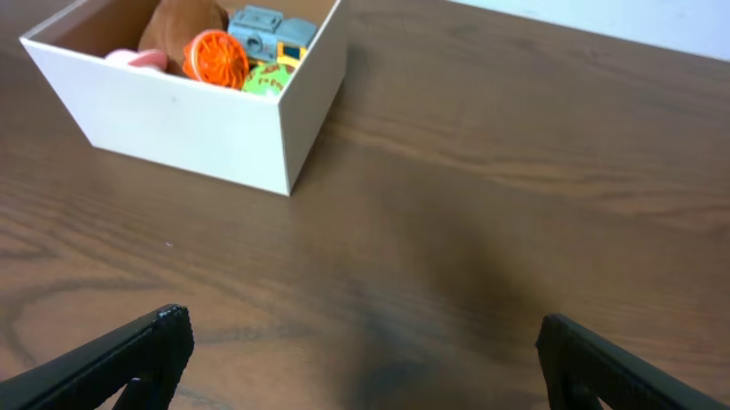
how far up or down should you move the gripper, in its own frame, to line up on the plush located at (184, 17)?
8.6 cm up.
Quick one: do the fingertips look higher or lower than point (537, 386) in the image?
Higher.
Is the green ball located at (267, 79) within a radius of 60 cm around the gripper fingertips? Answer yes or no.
Yes.
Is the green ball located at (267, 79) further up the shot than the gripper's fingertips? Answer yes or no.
Yes.
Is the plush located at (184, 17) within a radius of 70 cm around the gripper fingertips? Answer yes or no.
Yes.
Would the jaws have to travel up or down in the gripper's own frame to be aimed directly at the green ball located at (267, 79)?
Up.
